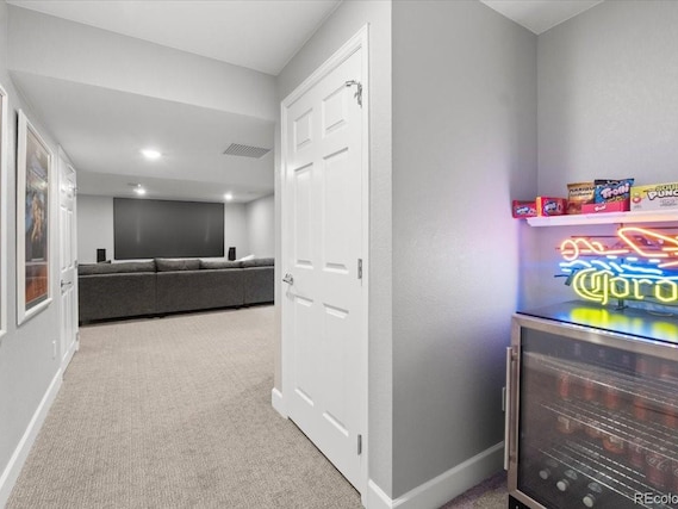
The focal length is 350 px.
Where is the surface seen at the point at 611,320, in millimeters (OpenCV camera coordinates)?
(1085, 260, 1411)

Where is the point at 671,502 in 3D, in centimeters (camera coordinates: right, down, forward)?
(110, 82, 117)

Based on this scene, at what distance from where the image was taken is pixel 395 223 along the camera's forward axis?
1.46m

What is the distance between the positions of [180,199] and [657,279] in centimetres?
879

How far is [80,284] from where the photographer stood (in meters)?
4.81

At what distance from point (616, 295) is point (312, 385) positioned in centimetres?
159

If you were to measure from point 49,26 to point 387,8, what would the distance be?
6.10 ft

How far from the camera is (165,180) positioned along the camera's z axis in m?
5.66

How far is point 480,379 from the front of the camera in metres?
1.77

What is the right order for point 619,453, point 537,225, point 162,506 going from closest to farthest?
point 619,453 < point 162,506 < point 537,225

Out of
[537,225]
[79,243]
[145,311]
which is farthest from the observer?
[79,243]

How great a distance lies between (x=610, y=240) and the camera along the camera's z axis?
5.75ft

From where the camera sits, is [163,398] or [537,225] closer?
[537,225]

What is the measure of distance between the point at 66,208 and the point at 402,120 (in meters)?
3.46

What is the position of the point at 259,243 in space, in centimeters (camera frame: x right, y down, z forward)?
(-199, -27, 860)

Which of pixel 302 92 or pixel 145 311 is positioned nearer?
pixel 302 92

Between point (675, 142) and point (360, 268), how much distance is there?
149cm

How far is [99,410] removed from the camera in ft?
8.07

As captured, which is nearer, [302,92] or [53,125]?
[302,92]

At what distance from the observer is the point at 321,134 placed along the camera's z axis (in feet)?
6.34

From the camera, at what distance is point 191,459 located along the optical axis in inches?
75.2

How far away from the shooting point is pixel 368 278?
5.16 feet

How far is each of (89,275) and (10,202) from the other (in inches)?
144
